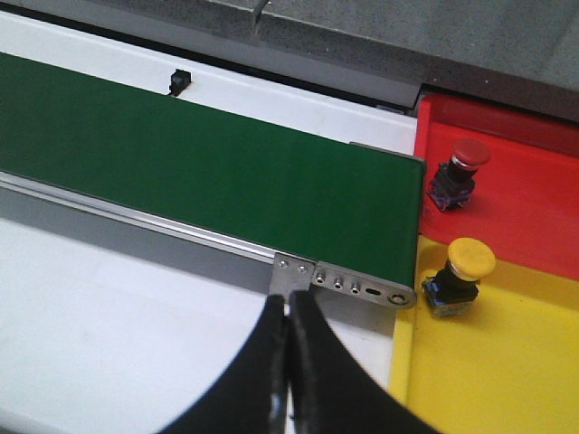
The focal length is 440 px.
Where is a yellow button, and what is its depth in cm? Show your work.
Pixel: (471, 258)
Edge pixels: (449, 259), (495, 259)
Size in pixels = 495 - 449 = 46 px
Physical size ≈ 3.6 cm
Distance from the camera = focal length * physical size / size in pixels = 440 * 3.6 / 46 = 34.4 cm
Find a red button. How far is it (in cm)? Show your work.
Pixel: (471, 151)
Edge pixels: (453, 152), (488, 152)
Size in pixels = 488 - 453 = 35 px
Physical size ≈ 3.5 cm
Distance from the camera = focal length * physical size / size in pixels = 440 * 3.5 / 35 = 44.0 cm
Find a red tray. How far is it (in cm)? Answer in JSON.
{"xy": [521, 212], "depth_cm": 49.9}
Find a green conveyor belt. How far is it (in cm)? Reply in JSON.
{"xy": [288, 190], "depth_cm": 39.3}
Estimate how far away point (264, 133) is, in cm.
43.8
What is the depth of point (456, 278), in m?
0.362
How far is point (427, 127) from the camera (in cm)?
54.0
